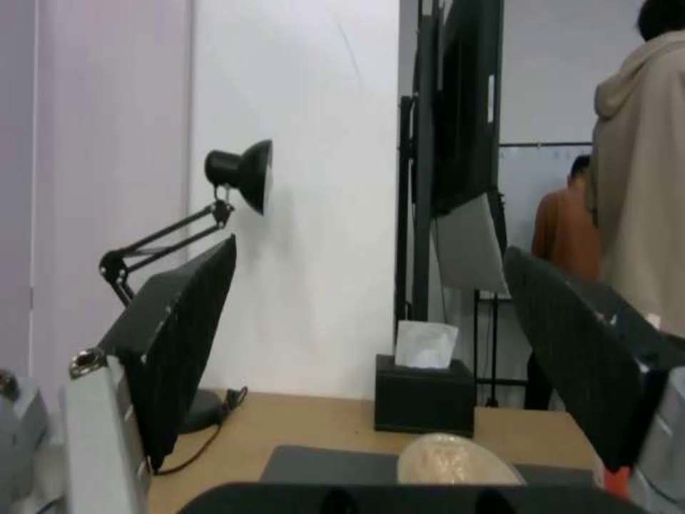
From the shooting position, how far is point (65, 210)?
35.08 inches

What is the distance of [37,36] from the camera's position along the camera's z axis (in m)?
0.894

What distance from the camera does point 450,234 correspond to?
1.885m

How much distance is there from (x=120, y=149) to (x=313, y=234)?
52.5cm

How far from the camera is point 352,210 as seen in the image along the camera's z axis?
33.92 inches

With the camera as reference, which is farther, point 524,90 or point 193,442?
point 524,90

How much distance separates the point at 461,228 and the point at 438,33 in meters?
1.013

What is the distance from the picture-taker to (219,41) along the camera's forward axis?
2.890ft

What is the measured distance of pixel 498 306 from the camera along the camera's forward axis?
2.490 meters

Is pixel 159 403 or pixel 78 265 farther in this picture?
pixel 78 265

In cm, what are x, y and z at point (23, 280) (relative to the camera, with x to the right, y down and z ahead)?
(-80.5, 3.9, 87.3)

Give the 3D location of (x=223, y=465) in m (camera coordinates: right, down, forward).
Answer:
(-0.193, 0.254, 0.567)

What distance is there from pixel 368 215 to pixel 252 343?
377mm

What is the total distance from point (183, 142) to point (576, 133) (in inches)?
105.54

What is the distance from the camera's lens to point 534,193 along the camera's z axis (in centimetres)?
248.4

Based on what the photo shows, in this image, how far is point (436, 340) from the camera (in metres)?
0.726

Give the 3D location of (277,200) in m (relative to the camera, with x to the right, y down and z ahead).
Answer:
(-0.159, -0.113, 0.877)

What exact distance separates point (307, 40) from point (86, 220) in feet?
2.183

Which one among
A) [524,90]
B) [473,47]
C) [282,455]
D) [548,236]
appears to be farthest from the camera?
[524,90]

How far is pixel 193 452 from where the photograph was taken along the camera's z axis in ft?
1.975

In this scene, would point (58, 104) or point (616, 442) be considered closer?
point (616, 442)

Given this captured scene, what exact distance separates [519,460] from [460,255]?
1343mm

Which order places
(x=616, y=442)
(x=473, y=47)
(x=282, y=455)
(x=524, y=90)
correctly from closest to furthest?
(x=616, y=442), (x=282, y=455), (x=473, y=47), (x=524, y=90)
